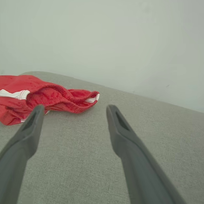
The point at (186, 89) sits 67.0 cm from the camera.
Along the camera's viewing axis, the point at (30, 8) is 55.0 cm out.
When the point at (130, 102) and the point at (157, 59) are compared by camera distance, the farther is the point at (157, 59).
